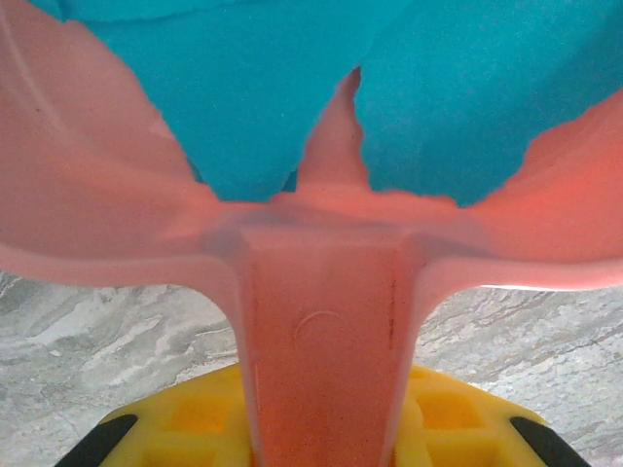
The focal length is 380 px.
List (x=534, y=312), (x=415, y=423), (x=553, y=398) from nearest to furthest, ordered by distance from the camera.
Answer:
(x=415, y=423) → (x=534, y=312) → (x=553, y=398)

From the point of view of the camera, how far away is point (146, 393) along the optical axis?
12.4 centimetres

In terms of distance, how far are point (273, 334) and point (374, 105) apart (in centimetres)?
4.6

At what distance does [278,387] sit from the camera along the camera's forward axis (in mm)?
61

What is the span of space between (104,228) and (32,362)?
0.266 feet

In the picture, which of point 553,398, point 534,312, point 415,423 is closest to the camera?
point 415,423

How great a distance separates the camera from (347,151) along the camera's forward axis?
75 millimetres

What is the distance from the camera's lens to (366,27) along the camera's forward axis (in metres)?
0.068

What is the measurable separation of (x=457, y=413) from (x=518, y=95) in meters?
0.062

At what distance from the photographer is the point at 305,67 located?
7.1cm

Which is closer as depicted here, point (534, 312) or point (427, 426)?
point (427, 426)

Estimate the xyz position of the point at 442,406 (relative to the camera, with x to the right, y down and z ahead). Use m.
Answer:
(0.024, 0.033, 0.073)

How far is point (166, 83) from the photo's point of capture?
0.074 m

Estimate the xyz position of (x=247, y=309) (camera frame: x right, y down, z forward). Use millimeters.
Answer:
(-10, 11, 57)

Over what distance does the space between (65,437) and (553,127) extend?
0.564 feet

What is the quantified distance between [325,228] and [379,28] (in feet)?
0.124

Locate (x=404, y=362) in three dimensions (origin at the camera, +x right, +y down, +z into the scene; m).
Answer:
(0.014, 0.020, 0.060)

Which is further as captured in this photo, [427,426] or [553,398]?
[553,398]

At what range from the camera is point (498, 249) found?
2.48 inches

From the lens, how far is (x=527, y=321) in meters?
0.119

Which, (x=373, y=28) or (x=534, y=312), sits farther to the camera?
(x=534, y=312)

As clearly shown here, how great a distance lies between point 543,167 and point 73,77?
93 mm

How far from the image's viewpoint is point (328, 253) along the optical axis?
58 millimetres
